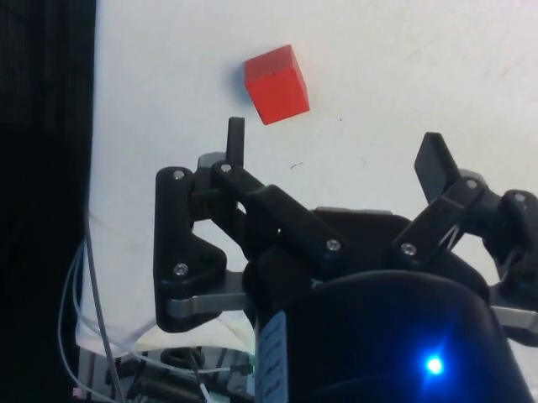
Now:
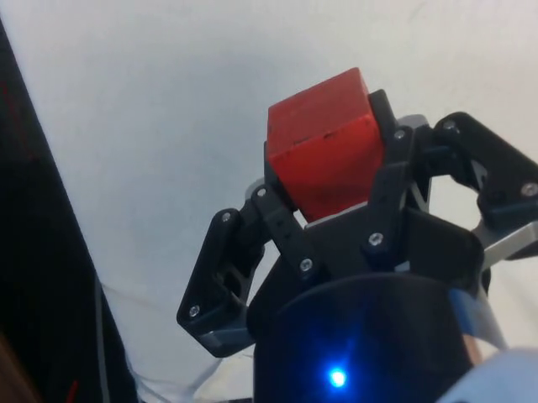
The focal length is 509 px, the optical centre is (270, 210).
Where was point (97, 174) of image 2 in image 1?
[129, 124]
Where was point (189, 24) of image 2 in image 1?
[256, 23]
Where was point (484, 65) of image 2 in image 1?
[446, 100]
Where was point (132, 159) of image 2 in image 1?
[166, 117]
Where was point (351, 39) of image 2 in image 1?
[367, 62]
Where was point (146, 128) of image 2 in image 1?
[189, 94]
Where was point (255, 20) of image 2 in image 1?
[305, 32]
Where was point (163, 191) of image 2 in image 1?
[182, 149]
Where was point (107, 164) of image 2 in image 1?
[142, 117]
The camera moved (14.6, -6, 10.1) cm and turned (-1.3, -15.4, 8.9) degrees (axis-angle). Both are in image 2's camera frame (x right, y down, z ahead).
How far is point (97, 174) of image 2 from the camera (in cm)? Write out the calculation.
In image 1: (129, 124)
Lens distortion: small
Corrected for the turn = (129, 124) rotated by (1.3, 15.4, -8.9) degrees = (257, 127)
Parallax in x = 257 - 97 = 160 px
Pixels from centre = 257 - 270 = -13 px
Depth = (focal length · move right - pixels from centre · move ahead) / parallax = (509 · 14.6 - (-13) · 10.1) / 160 = (7431.4 - (-131.3)) / 160 = 7562.7 / 160 = 47.3 cm
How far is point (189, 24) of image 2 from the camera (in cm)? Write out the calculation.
In image 1: (256, 23)
Lens distortion: small
Corrected for the turn = (256, 23) rotated by (1.3, 15.4, -8.9) degrees = (364, -1)
Parallax in x = 364 - 189 = 175 px
Pixels from centre = 364 - 270 = 94 px
Depth = (focal length · move right - pixels from centre · move ahead) / parallax = (509 · 14.6 - 94 · 10.1) / 175 = (7431.4 - 949.4) / 175 = 6482 / 175 = 37.0 cm
